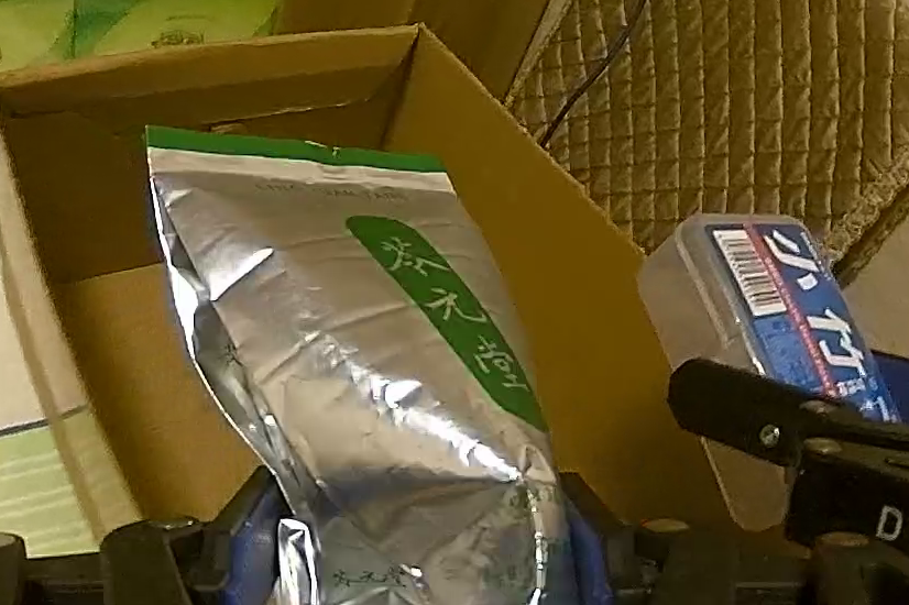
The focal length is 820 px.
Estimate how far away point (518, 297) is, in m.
0.383
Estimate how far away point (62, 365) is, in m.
0.220
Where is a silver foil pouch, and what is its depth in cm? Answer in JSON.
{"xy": [340, 304], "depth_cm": 14.0}
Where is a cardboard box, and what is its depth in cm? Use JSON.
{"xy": [144, 442], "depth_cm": 34.2}
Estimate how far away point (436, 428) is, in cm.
12.8
